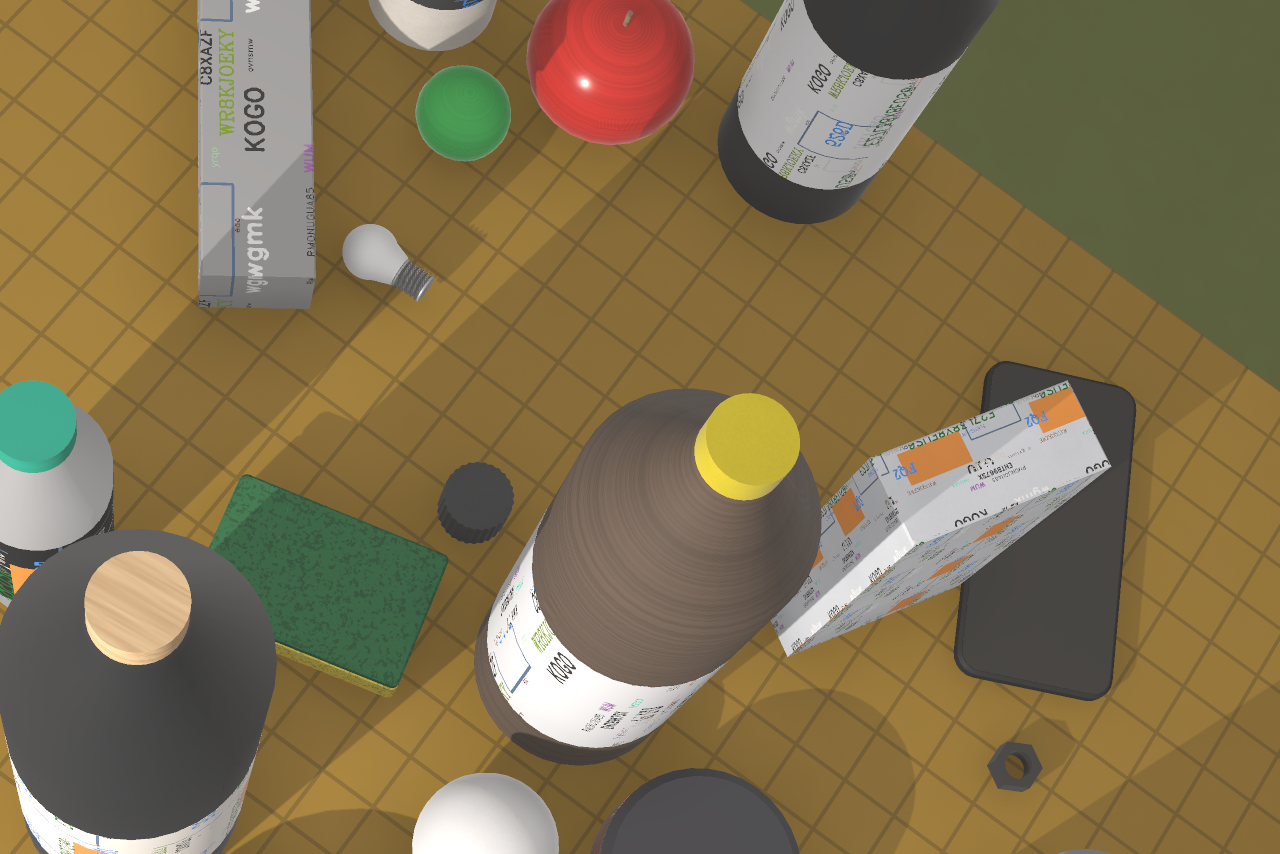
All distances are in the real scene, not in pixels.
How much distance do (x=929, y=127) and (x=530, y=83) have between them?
94.4 cm

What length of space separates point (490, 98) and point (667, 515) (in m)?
0.35

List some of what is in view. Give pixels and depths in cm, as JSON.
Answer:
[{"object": "phone", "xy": [1057, 567], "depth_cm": 108.0}, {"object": "nut", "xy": [1026, 760], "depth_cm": 105.1}]

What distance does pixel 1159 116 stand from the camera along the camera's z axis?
2.02 m

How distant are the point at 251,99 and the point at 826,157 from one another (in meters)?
0.25

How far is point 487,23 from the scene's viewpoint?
1.11 meters

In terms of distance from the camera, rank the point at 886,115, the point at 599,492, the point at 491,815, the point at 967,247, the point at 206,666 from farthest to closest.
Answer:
the point at 967,247, the point at 886,115, the point at 491,815, the point at 599,492, the point at 206,666

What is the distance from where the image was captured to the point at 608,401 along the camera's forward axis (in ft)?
3.51

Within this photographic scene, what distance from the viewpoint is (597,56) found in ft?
3.44

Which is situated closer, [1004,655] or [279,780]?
[279,780]

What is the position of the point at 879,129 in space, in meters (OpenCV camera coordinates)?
(0.102, -0.127, 1.025)

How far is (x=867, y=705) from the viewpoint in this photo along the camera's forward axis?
105.0 cm

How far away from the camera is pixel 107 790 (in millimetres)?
741

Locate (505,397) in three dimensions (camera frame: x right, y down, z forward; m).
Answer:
(-0.059, -0.013, 1.061)

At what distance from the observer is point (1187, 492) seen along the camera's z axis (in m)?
1.11

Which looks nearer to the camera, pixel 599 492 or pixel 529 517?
pixel 599 492

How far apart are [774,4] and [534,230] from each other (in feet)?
3.09

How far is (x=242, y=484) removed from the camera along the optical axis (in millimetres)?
998
